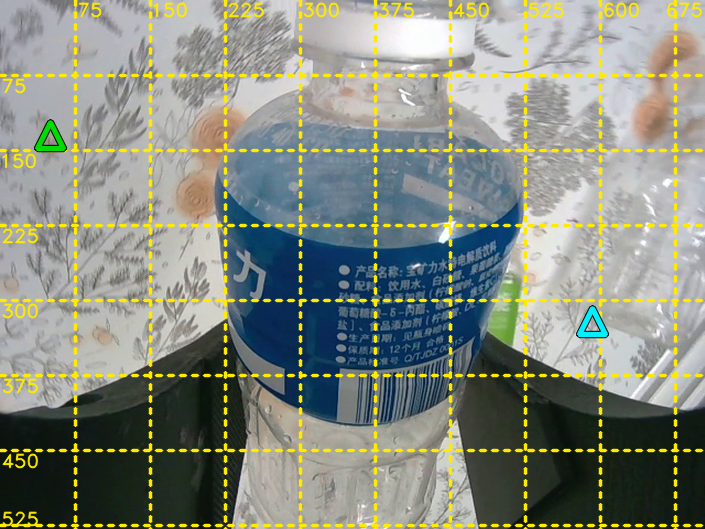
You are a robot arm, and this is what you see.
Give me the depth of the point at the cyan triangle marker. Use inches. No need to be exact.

13 in

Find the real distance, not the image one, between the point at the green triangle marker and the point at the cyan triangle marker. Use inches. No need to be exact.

16 in

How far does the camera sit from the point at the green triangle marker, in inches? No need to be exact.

11 in

